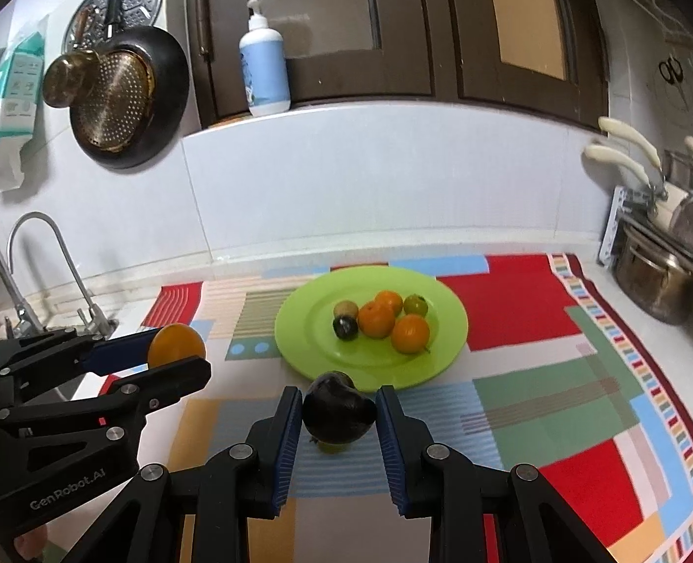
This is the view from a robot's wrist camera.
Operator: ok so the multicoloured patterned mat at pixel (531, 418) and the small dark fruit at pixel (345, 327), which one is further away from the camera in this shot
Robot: The small dark fruit
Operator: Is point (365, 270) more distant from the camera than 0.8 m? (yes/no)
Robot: No
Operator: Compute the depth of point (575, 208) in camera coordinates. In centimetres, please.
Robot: Roughly 41.9 cm
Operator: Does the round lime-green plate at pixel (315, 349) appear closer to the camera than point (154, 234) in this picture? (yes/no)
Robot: Yes
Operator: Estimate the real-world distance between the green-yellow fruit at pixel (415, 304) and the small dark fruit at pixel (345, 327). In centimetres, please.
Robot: Roughly 8.5 cm
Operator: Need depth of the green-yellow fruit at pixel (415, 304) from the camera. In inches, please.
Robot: Roughly 13.3 in
